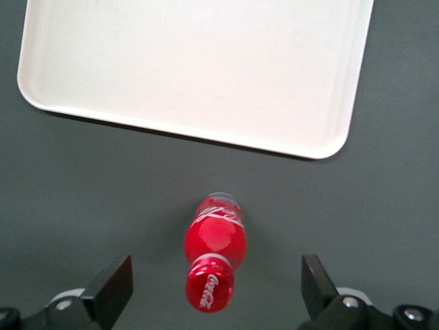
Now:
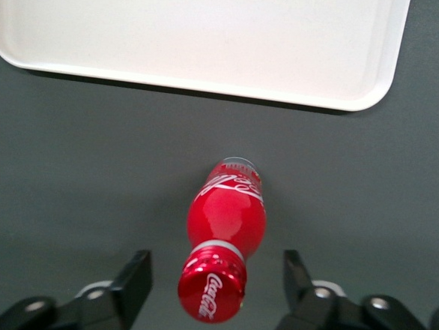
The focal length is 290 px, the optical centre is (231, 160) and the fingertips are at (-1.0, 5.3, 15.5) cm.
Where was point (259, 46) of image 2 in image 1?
[243, 104]
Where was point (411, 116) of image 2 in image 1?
[362, 164]
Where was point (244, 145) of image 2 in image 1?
[228, 182]
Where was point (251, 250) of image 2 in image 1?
[237, 263]
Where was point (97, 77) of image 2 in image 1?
[106, 121]
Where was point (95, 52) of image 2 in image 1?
[107, 100]
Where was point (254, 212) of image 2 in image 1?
[238, 235]
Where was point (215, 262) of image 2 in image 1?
[213, 267]
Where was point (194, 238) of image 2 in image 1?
[193, 254]
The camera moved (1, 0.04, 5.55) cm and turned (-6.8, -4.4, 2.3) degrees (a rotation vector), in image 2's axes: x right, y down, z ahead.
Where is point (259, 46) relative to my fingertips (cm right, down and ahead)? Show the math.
In image 1: (243, 104)
Lens distortion: small
Corrected for the turn = (243, 104) rotated by (6.8, 4.4, -2.3) degrees = (263, 66)
Parallax in y = 66 − 46 = 20 px
Pixels from centre = 66 − 160 = -94 px
Depth = (focal length × move down − pixels from centre × move ahead) ÷ parallax = (290 × 0.04 − (-94) × 5.55) ÷ 20 = (11.6 − (-521.7)) ÷ 20 = 533.3 ÷ 20 = 26.7 cm
Right of the camera = (x − centre x) × depth ÷ focal length = (259 − 231) × 26.7 ÷ 290 = 2.6 cm
Down from the camera = (y − centre y) × depth ÷ focal length = (46 − 160) × 26.7 ÷ 290 = -10.5 cm
Offset = (right, down, depth) − fingertips = (2.6, -10.5, 26.7) − (-1.0, 5.3, 15.5) = (3.6, -15.8, 11.2) cm
Between the fingers? no
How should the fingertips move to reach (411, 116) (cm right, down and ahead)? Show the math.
In image 1: (362, 164)
Lens distortion: small
Corrected for the turn = (362, 164) rotated by (6.8, 4.4, -2.3) degrees = (390, 123)
Parallax in x = 390 − 411 = -21 px
Pixels from centre = 390 − 231 = 159 px
Depth = (focal length × move right − pixels from centre × move ahead) ÷ parallax = (290 × 1 − 159 × 5.55) ÷ (-21) = (290 − 882.45) ÷ (-21) = -592.45 ÷ (-21) = 28.2 cm
Right of the camera ≈ 17.7 cm
Down from the camera ≈ -4.4 cm
Offset = (right, down, depth) − fingertips = (17.7, -4.4, 28.2) − (-1.0, 5.3, 15.5) = (18.7, -9.7, 12.7) cm
Between the fingers? no
